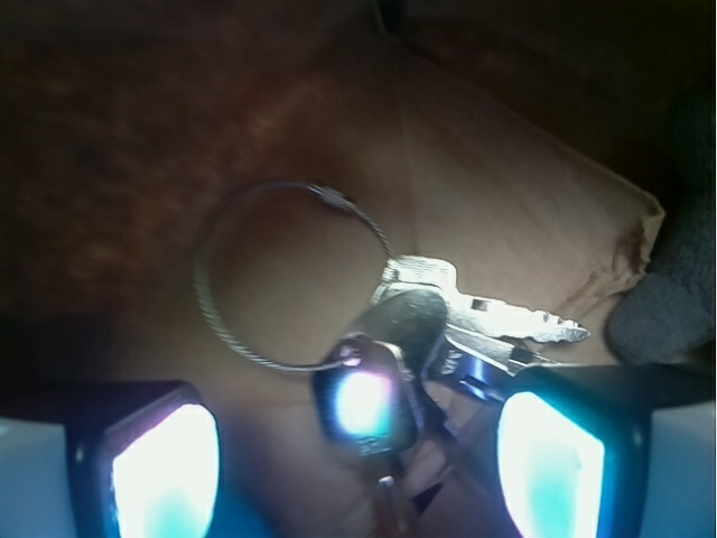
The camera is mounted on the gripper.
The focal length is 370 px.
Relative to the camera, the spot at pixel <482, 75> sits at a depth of 4.0 inches.
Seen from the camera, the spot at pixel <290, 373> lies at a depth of 3.7 inches.
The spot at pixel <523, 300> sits 3.6 inches from the camera.
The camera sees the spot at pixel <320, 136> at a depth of 4.2 inches.
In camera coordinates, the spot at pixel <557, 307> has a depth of 3.5 inches.
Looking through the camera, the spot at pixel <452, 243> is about 3.8 inches away.
